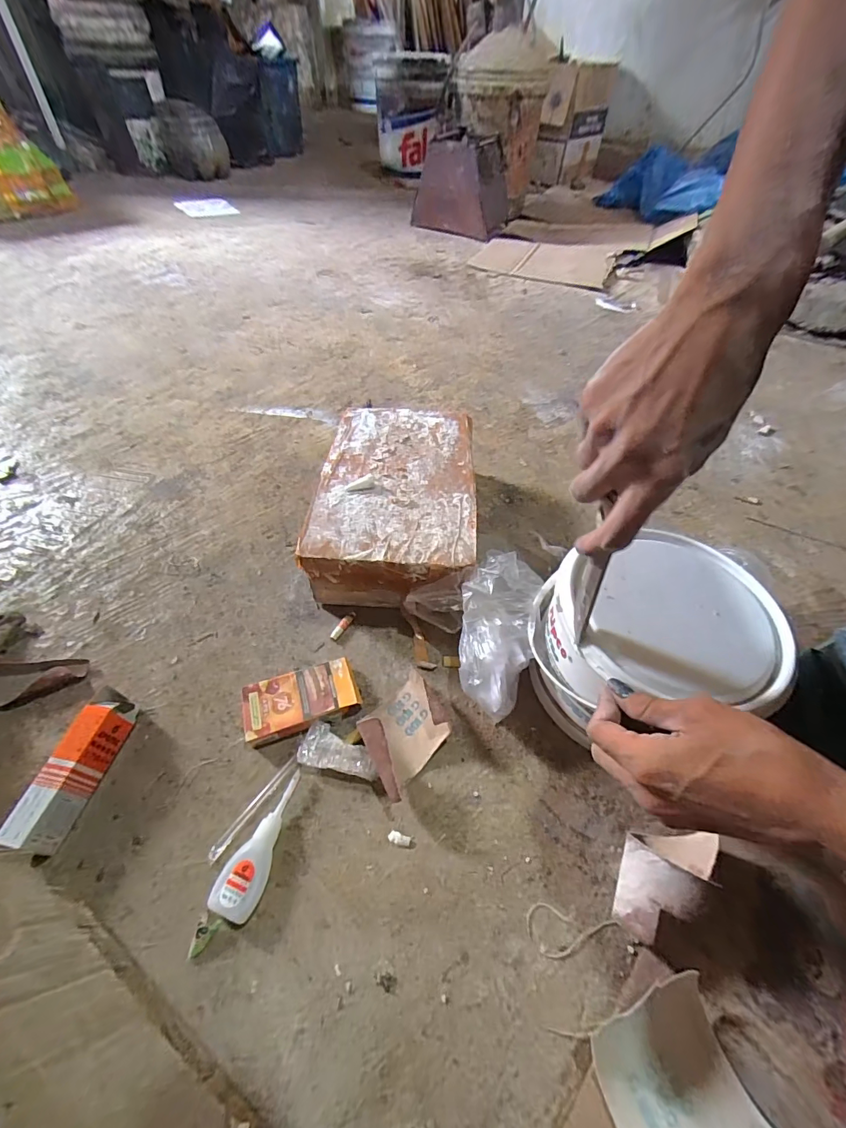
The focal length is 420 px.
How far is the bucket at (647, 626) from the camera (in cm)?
37.8
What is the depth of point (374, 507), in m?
0.480
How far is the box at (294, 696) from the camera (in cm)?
40.5
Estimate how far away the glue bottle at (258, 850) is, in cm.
33.3
